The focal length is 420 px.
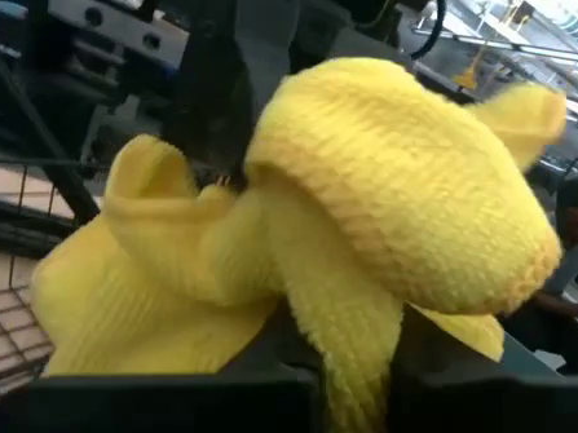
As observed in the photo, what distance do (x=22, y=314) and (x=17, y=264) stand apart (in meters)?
0.074

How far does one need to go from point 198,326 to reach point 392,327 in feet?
0.157

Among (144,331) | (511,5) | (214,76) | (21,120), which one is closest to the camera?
(144,331)

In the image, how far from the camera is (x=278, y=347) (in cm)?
6.5

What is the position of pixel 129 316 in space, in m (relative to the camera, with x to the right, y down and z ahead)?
(-0.039, 0.024, 0.103)

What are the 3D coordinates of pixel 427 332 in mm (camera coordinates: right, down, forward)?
(24, 20, 71)

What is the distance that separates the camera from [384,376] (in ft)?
0.231

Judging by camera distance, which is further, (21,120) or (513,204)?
(21,120)

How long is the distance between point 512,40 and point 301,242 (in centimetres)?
531.0

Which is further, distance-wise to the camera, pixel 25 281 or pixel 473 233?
pixel 25 281

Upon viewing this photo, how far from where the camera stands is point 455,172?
0.234 ft

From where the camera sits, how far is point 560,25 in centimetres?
414.8

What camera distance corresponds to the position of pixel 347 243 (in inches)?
2.85

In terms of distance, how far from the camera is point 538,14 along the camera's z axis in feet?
13.841

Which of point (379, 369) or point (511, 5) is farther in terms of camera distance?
point (511, 5)

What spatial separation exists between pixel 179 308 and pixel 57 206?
1.606ft

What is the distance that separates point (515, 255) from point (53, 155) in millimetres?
431

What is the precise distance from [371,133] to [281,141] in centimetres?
1.6

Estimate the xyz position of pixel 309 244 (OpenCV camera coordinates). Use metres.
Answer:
(0.004, 0.005, 0.074)

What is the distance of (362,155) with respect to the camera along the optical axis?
0.071 metres

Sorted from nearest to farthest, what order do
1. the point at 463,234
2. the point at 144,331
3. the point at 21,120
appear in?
the point at 463,234, the point at 144,331, the point at 21,120

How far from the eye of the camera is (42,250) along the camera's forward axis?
44.4 centimetres

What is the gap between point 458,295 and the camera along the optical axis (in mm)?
68
